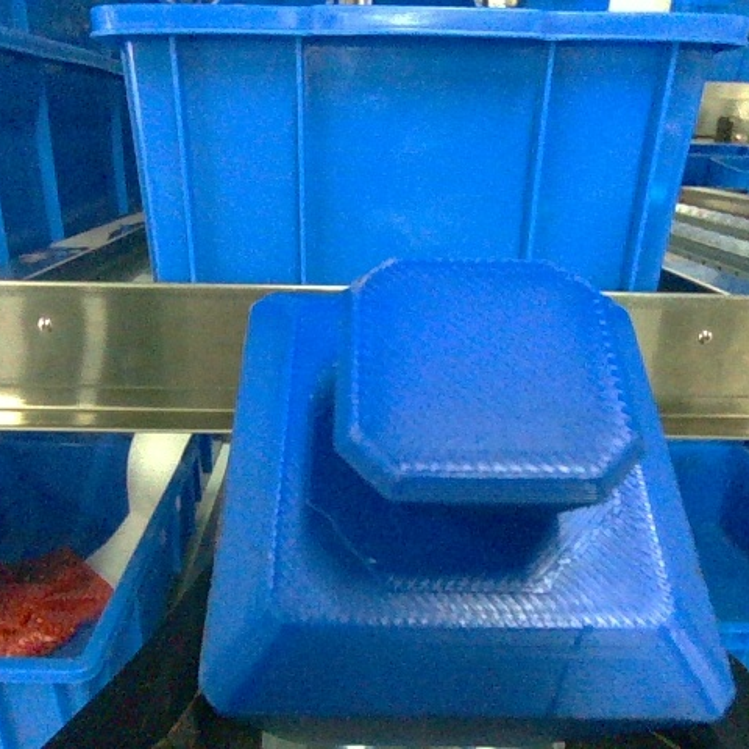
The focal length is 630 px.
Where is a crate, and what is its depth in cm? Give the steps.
Position in the image: (322, 141)
Edge pixels: (136, 141), (685, 149)
Span in pixels = sqrt((685 - 136)**2 + (149 - 141)**2) = 549 px
Actual span ~ 31.0 cm
Distance from the camera = focal length * actual span / span in pixels = 630 * 31.0 / 549 = 35.6 cm
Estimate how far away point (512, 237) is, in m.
0.372
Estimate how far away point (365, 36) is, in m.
0.323
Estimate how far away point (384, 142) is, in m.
0.347
